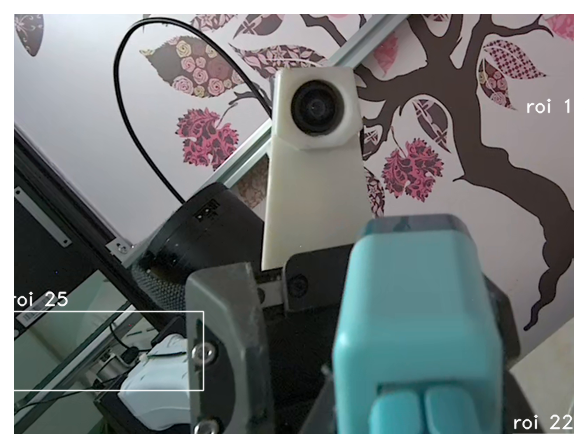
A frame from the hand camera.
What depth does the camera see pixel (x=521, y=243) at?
63.3 centimetres
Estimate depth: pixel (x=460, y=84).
58.4 centimetres
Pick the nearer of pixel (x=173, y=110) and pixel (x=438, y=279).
pixel (x=438, y=279)
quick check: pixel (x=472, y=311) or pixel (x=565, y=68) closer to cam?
pixel (x=472, y=311)
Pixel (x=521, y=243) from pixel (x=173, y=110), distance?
51.7 centimetres
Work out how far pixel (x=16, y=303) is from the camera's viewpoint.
88.5 centimetres
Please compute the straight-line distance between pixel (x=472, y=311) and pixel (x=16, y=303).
92.0 centimetres
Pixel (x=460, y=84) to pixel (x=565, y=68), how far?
14.5 centimetres
